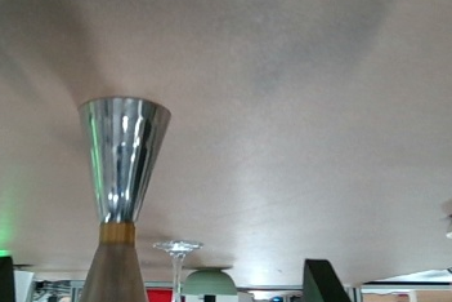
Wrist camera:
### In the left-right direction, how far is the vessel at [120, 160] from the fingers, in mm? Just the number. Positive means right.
-18

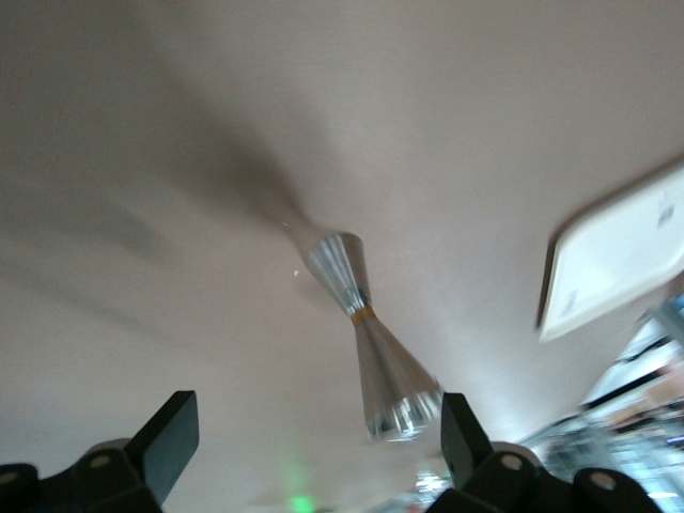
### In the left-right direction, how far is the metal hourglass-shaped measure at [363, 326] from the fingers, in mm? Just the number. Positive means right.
+21

